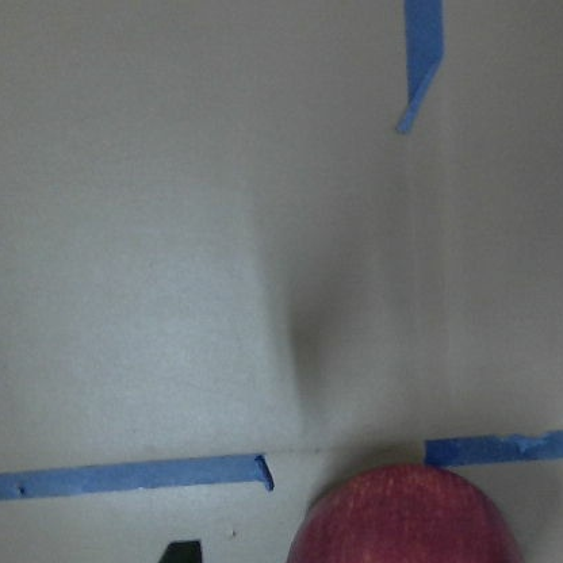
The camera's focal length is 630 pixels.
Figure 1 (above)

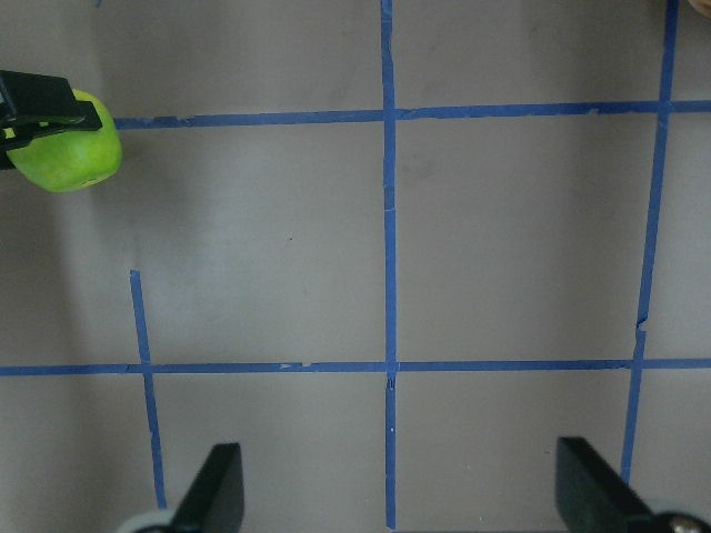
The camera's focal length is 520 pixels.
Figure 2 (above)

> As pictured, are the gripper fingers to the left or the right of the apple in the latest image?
right
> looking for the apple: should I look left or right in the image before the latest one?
right
